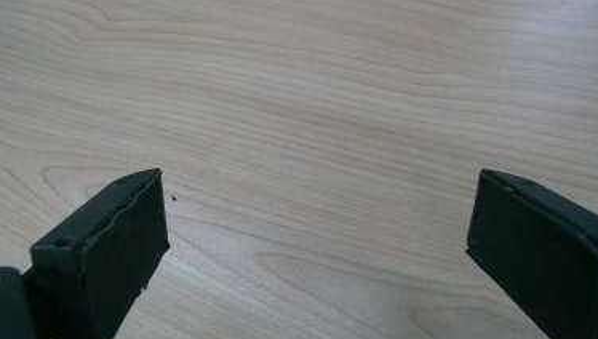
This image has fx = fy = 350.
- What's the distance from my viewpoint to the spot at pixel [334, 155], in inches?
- around 6.4 inches
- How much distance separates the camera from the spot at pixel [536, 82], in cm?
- around 18.6 centimetres
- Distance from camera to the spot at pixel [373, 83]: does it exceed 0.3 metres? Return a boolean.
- false
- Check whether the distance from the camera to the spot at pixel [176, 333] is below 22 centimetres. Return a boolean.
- true
